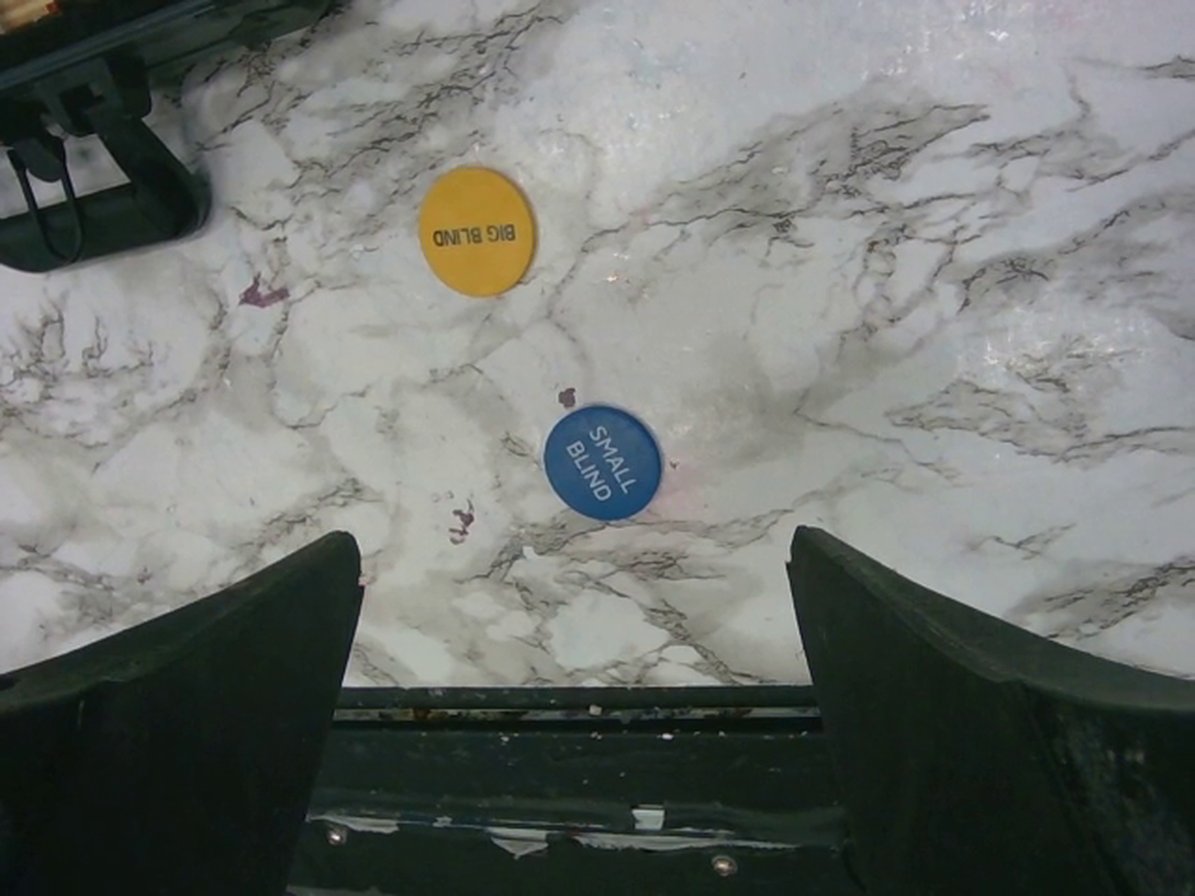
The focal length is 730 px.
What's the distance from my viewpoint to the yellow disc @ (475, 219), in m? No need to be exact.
Estimated at 0.28 m.
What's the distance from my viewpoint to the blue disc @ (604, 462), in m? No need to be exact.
Estimated at 0.30 m.
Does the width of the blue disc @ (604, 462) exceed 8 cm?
nope
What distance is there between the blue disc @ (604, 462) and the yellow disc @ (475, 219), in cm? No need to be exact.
The distance is about 11 cm.
